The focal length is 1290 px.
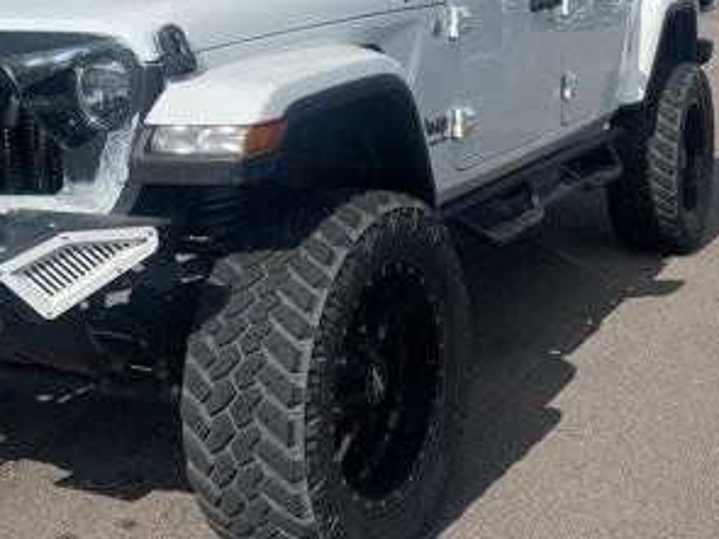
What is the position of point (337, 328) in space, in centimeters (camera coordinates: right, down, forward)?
(-5, 14, 311)

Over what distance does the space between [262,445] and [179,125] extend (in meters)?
0.77

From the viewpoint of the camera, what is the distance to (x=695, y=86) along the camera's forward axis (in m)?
6.58

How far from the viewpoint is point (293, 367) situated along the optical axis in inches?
119

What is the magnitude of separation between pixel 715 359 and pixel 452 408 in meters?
1.70

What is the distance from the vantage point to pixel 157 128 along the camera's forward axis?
2904 mm

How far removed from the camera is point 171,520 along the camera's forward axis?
3736 millimetres

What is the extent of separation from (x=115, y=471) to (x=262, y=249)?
1.25 meters

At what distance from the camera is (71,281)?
2.83m

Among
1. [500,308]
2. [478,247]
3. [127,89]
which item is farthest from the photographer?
[478,247]

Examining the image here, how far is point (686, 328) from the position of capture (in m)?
5.38

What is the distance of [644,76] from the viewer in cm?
617

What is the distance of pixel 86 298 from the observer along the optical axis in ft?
9.31

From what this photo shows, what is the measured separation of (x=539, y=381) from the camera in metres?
4.77

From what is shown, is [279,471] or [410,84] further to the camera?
[410,84]

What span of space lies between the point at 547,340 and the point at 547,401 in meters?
0.69

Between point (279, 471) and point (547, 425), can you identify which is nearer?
point (279, 471)

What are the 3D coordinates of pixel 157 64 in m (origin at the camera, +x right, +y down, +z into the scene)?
(-0.48, -0.48, 3.01)

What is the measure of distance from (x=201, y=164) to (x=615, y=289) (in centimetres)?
350

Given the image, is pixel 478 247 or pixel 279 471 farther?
pixel 478 247

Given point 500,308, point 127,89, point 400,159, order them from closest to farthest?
point 127,89 < point 400,159 < point 500,308

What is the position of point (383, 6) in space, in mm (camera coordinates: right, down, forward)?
(73, -791, 3840)

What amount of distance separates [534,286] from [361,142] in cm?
249
